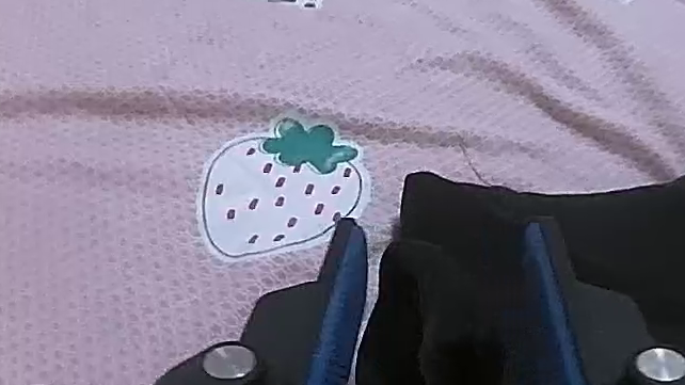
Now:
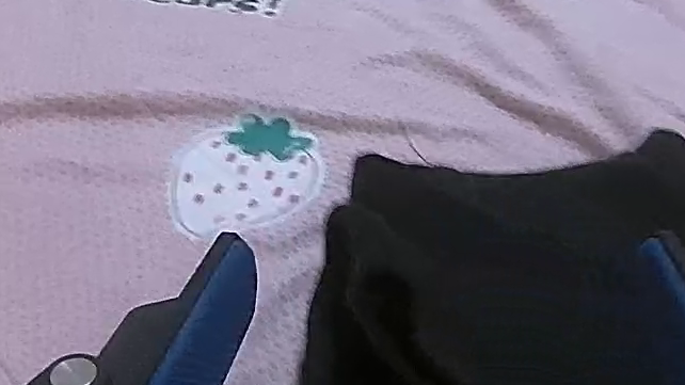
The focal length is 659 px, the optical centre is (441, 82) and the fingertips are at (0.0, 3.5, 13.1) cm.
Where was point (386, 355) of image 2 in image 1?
out of view
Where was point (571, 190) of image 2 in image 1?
[632, 215]
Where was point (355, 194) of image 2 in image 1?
[405, 216]
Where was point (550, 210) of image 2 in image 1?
[611, 238]
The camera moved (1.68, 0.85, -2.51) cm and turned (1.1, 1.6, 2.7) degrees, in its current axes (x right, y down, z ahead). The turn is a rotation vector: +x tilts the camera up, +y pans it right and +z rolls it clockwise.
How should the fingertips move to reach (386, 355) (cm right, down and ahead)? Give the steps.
In image 1: out of view, so can't triangulate
Depth by eye ≈ 19.0 cm
Right of the camera ≈ -1.7 cm
Down from the camera ≈ 8.4 cm
From the fingertips = (right, down, depth) − fingertips = (-1.7, 8.4, 19.0) − (0.0, 3.5, 13.1) = (-1.7, 4.9, 5.9) cm
Between the fingers? no
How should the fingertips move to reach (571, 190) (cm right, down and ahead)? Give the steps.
In image 1: (632, 215)
Lens distortion: too large to triangulate
Depth by eye ≈ 28.4 cm
Right of the camera ≈ 5.7 cm
Down from the camera ≈ 4.8 cm
From the fingertips = (right, down, depth) − fingertips = (5.7, 4.8, 28.4) − (0.0, 3.5, 13.1) = (5.7, 1.3, 15.3) cm
Between the fingers? no
